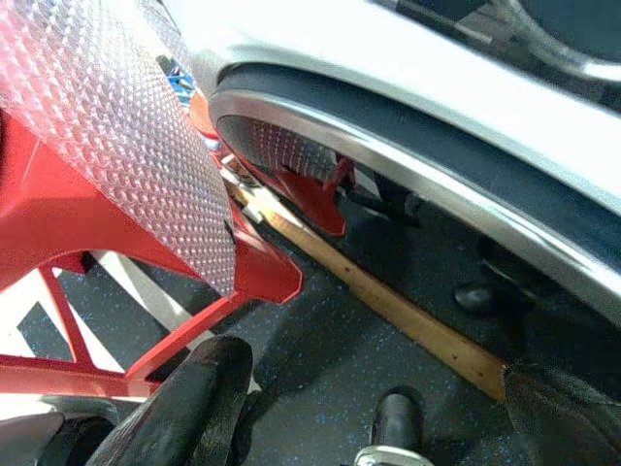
Report the point-to-point distance between the spot at pixel [277, 311] and the spot at pixel [315, 424].
[A] 66.1 cm [B] 34.7 cm [C] 18.2 cm
Answer: C
Is the spot at pixel [537, 218] or is the spot at pixel [277, 311] the farther one from the camera?
[A] the spot at pixel [277, 311] [B] the spot at pixel [537, 218]
Answer: A
closer one? the spot at pixel [573, 275] / the spot at pixel [54, 380]
[A] the spot at pixel [54, 380] [B] the spot at pixel [573, 275]
Answer: B
What's the z-distance of the spot at pixel [448, 397] from the camera?
[A] 57.2 cm [B] 81.8 cm
Answer: A
is the spot at pixel [315, 424] closer than 40 cm to the camera
[A] Yes [B] No
Answer: B
How far into the scene is the spot at pixel [187, 250], counting from the camera?
[A] 27.7 cm [B] 14.2 cm
Answer: A
If you measured straight from the spot at pixel [54, 380] to the spot at pixel [187, 250] with a ruler, what would you get?
[A] 12.8 cm [B] 26.6 cm
Answer: B
